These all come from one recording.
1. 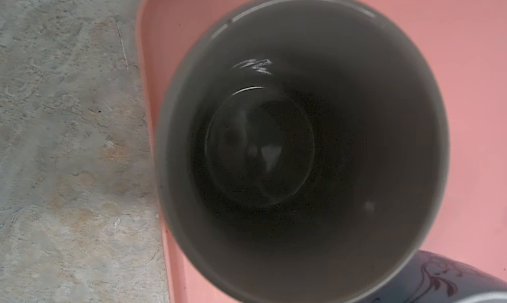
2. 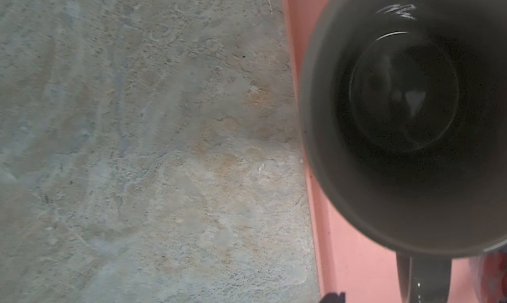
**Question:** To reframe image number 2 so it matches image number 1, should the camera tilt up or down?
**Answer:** up

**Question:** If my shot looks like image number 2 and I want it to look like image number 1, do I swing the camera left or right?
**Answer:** right

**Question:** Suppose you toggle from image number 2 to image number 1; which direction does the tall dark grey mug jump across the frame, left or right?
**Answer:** left

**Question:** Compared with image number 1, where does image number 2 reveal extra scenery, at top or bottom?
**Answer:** bottom

